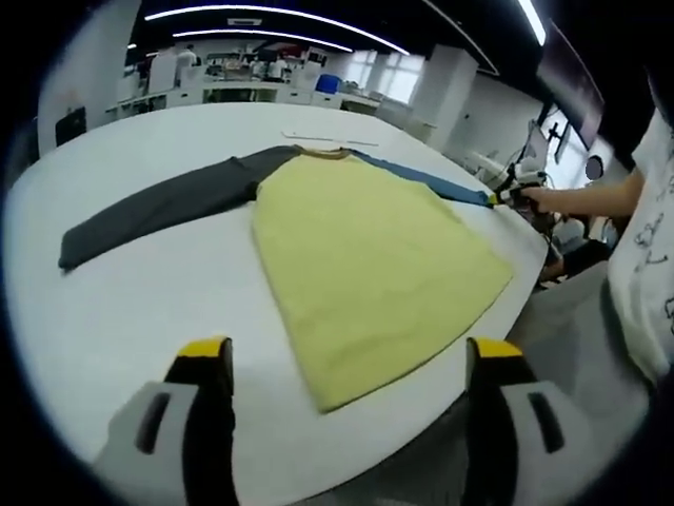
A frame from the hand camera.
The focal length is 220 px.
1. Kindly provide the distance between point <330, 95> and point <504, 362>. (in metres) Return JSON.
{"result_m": 2.793}
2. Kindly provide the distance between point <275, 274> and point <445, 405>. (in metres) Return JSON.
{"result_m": 0.191}
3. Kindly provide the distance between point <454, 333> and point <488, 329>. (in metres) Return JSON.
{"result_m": 0.060}
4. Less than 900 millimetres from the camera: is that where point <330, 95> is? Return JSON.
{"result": false}
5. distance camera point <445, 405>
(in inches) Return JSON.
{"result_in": 5.4}
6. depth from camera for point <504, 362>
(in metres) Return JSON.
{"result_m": 0.071}
